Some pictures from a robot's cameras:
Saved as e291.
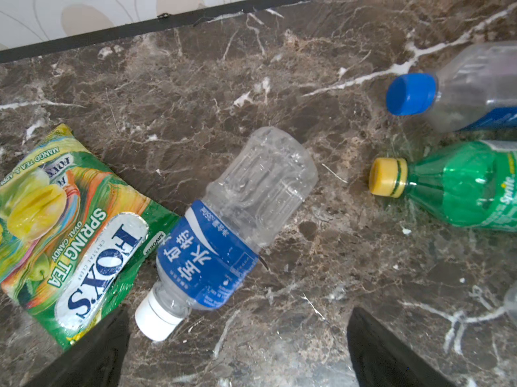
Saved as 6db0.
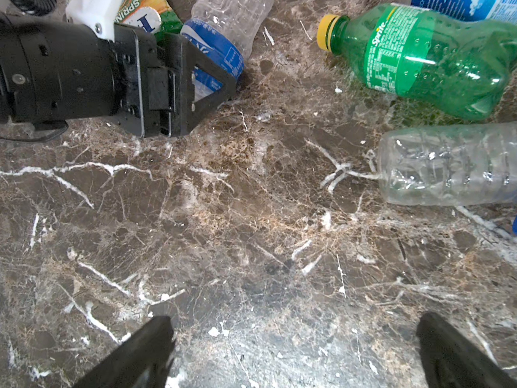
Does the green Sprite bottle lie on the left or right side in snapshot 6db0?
right
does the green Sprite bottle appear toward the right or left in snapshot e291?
right
